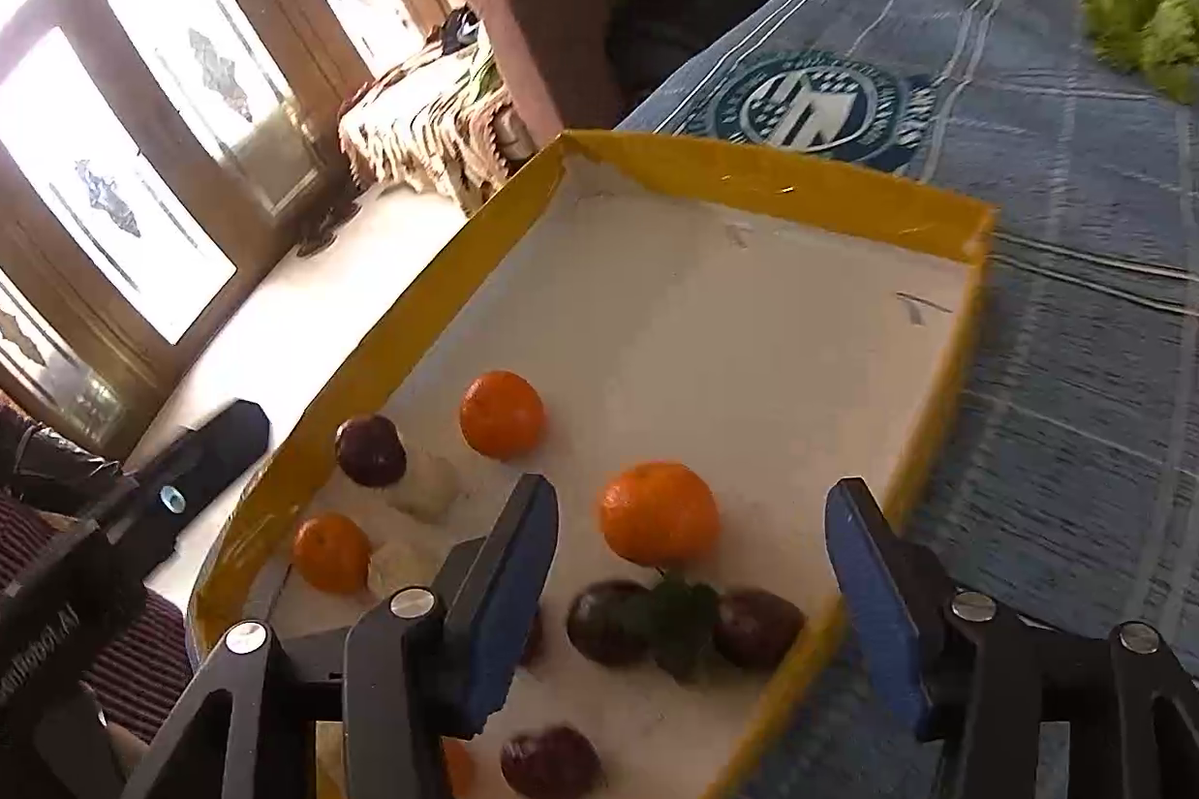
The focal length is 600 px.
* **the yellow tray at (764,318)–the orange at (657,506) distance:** 4 inches
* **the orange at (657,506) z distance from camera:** 7 inches
